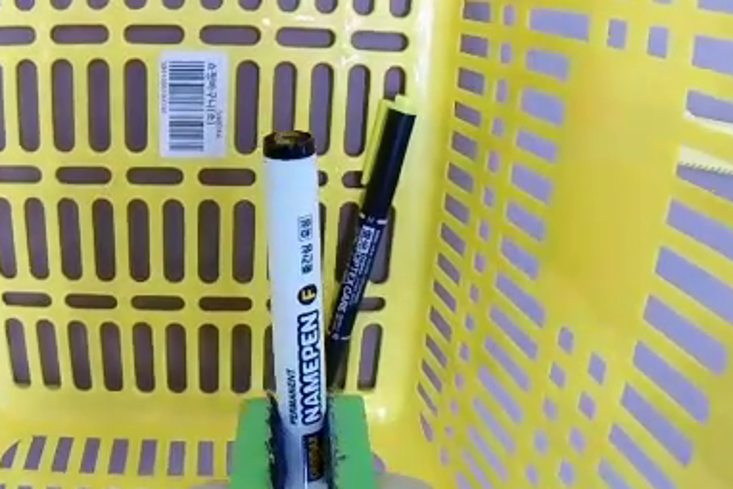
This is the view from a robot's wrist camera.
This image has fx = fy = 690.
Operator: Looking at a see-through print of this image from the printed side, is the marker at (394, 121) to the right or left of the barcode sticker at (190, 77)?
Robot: right
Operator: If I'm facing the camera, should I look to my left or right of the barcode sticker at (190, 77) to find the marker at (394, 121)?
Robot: left
